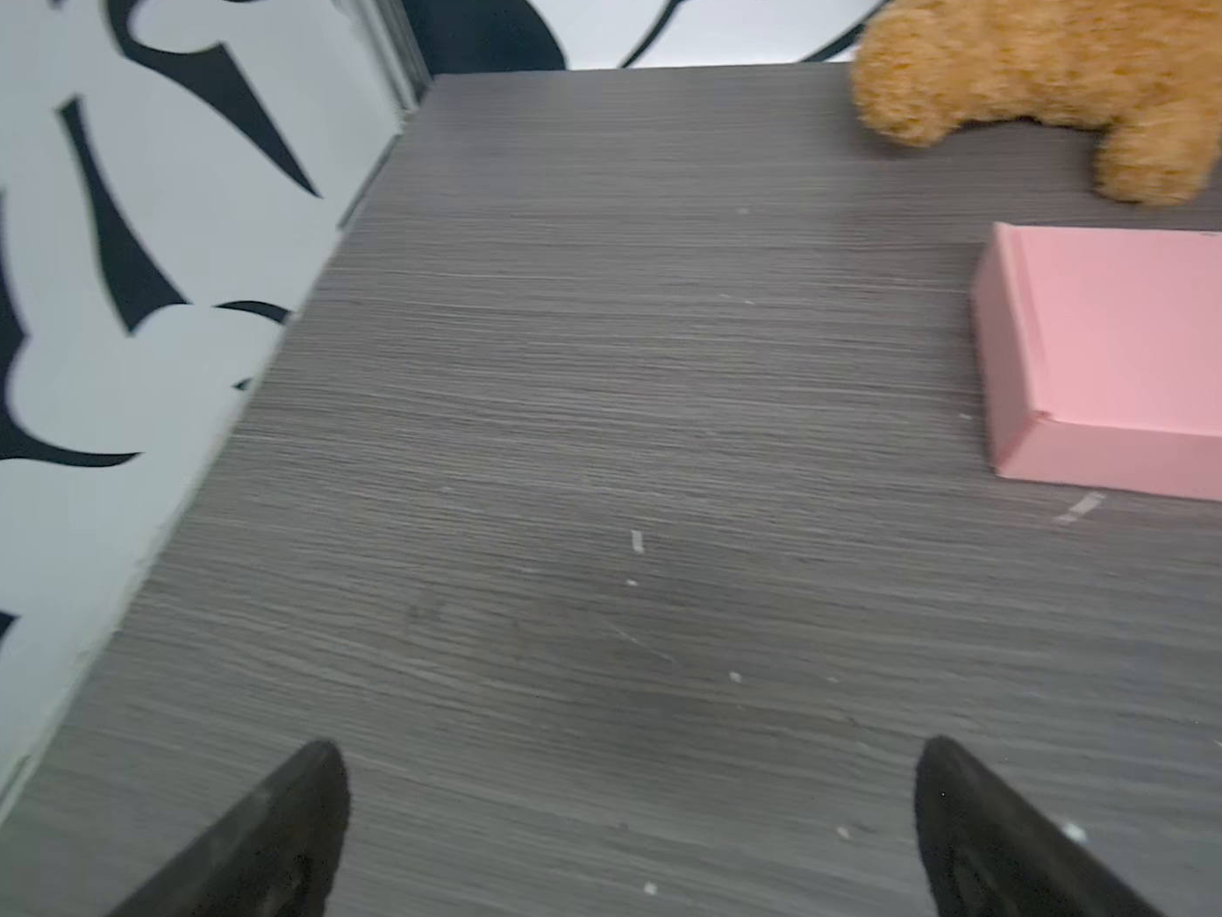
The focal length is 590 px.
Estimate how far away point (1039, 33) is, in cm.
31.6
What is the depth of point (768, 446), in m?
0.283
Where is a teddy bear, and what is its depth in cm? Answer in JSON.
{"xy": [1183, 46], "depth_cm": 30.6}
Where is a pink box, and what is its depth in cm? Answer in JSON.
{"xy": [1207, 365], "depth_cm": 22.7}
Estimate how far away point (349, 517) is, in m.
0.299
